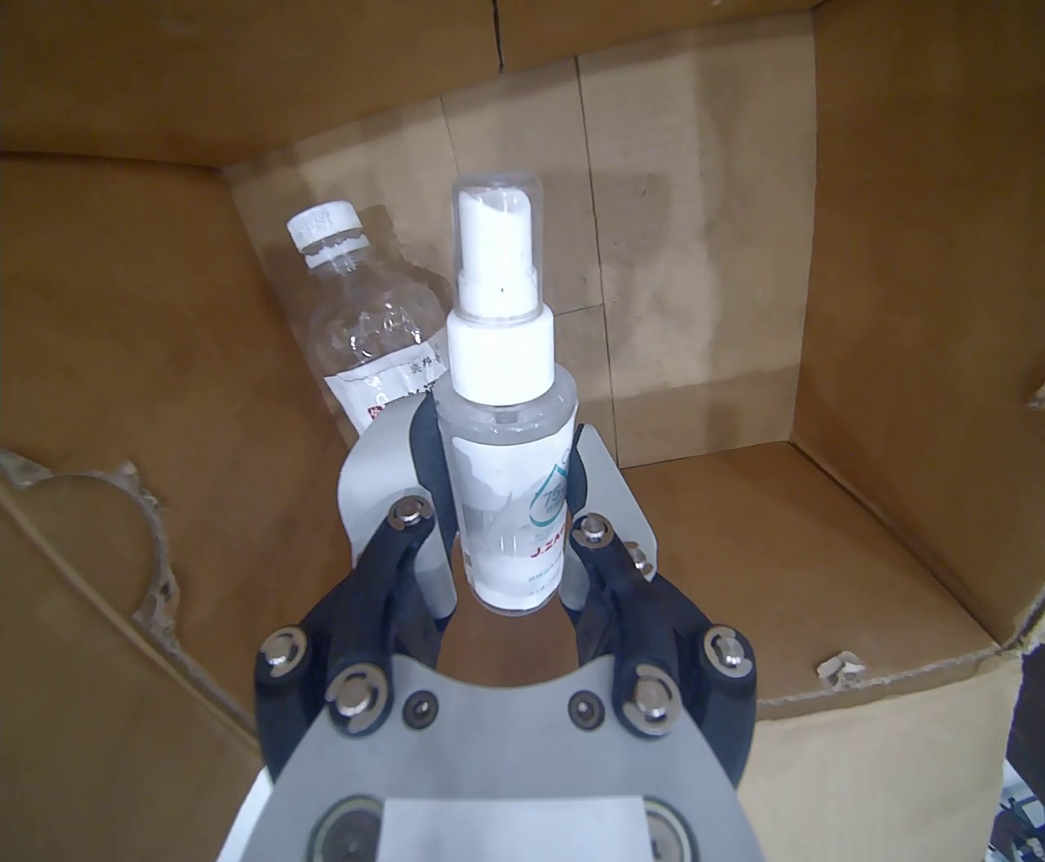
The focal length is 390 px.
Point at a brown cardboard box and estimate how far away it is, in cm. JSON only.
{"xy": [796, 268], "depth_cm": 20.2}
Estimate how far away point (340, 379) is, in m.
0.175
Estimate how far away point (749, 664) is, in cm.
6.7
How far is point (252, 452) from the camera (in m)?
0.176
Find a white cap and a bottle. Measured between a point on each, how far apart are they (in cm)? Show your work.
White cap: pixel (499, 324), depth ≈ 8.9 cm
Bottle: pixel (506, 405), depth ≈ 9.9 cm
Gap across the image ≈ 1.8 cm
Depth gap = 9.9 - 8.9 = 1.0 cm
Straight-line distance = √(gap across the image² + depth gap²) = √(1.8² + 1.0²) = 2.1 cm
